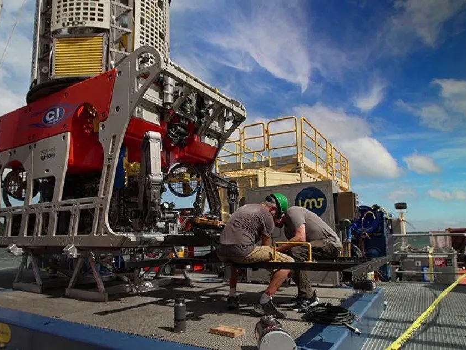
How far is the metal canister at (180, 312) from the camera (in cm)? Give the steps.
Opposite edges: (179, 295), (179, 333)
Real size ≈ 34.2 cm
Size in the image = 333 - 295 = 38 px
Focal length ≈ 370 px
Distance from the camera = focal length · real size / size in the image = 370 · 34.2 / 38 = 333.0 cm
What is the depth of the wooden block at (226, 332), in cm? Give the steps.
Opposite edges: (209, 328), (244, 334)
Real size ≈ 31.3 cm
Size in the image = √((244 - 209)² + (334 - 328)²) = 36 px
Distance from the camera = focal length · real size / size in the image = 370 · 31.3 / 36 = 321.7 cm
